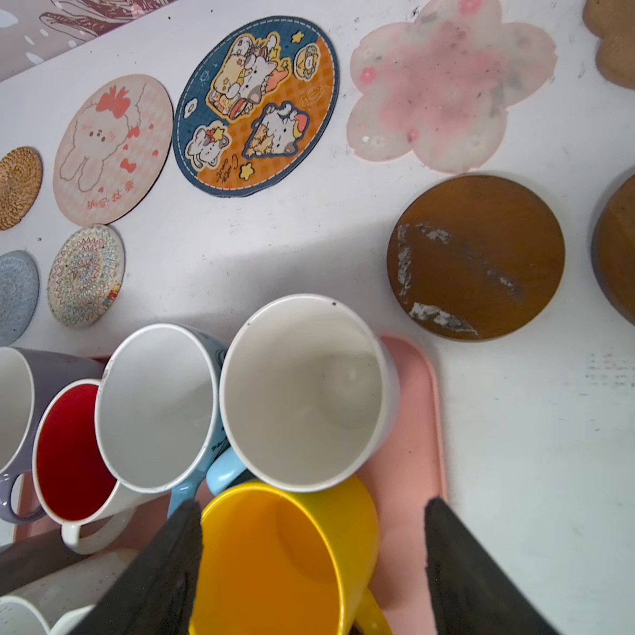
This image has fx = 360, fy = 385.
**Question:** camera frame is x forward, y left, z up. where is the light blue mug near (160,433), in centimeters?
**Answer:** (22.1, 9.3, -6.9)

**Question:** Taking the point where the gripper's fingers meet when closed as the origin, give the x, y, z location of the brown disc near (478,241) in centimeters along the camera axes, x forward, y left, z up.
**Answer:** (14.6, -11.2, 9.6)

